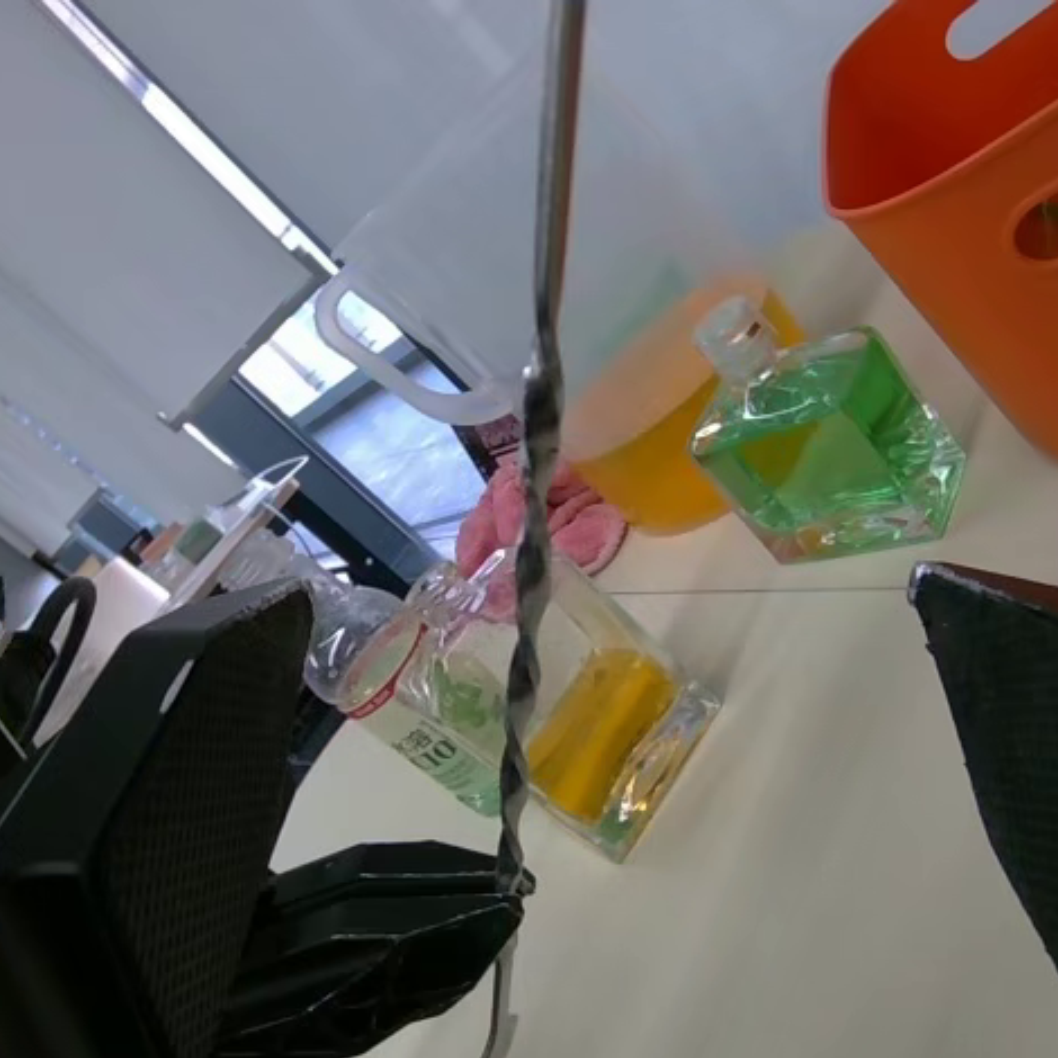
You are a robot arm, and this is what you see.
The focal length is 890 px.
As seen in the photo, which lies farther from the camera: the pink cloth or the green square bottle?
The pink cloth
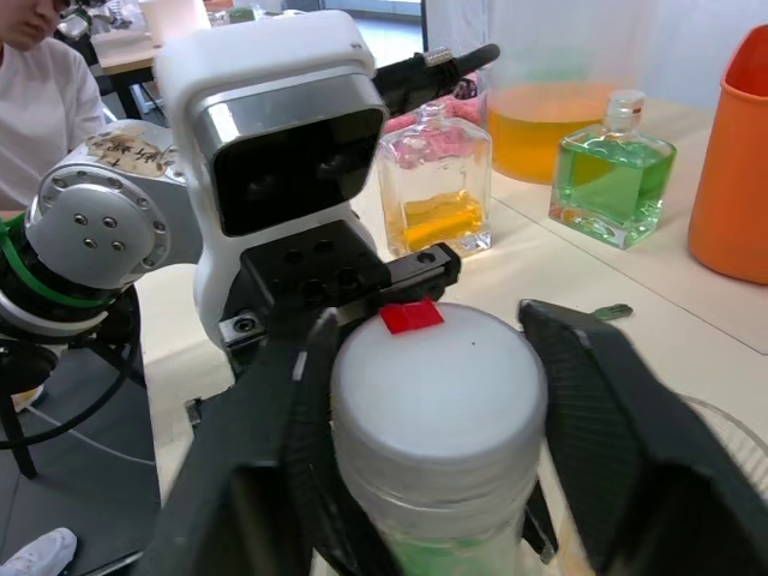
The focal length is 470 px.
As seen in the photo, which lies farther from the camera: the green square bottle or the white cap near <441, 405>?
The green square bottle
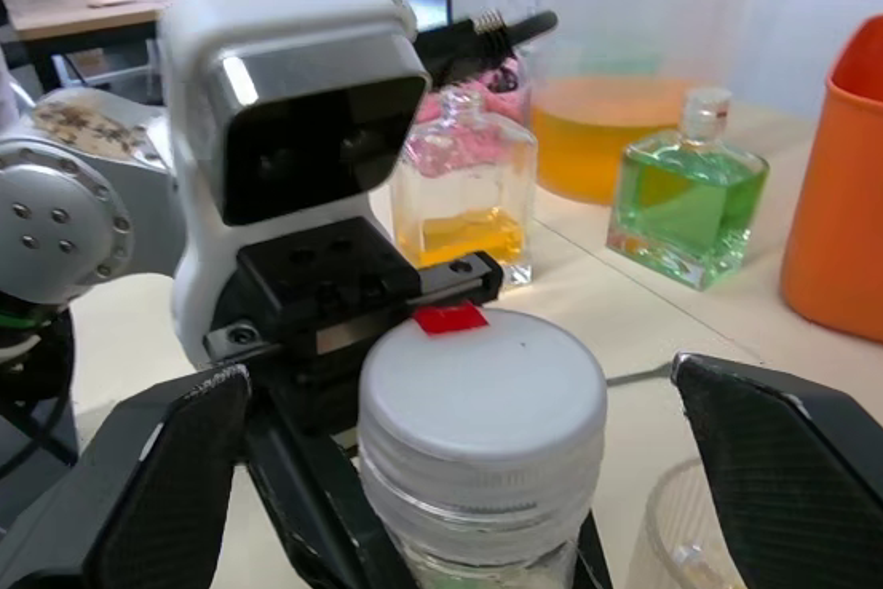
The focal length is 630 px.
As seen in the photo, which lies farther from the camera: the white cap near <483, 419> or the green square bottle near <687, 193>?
The green square bottle
